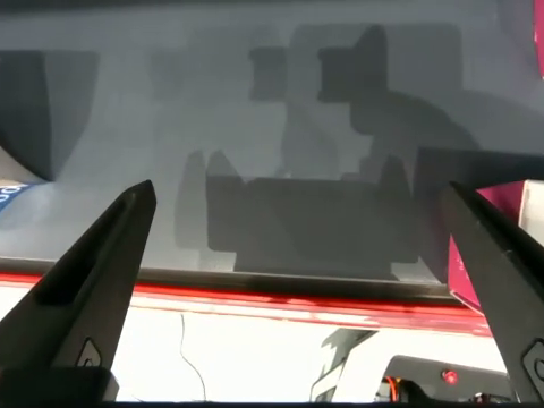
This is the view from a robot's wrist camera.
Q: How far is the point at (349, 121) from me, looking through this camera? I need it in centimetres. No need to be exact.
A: approx. 17 centimeters
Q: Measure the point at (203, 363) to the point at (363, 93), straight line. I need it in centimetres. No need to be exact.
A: approx. 110 centimeters
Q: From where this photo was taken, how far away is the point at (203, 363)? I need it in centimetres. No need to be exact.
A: approx. 110 centimeters
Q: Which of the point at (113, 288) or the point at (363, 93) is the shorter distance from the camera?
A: the point at (113, 288)
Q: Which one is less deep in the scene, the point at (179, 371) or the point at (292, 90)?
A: the point at (292, 90)
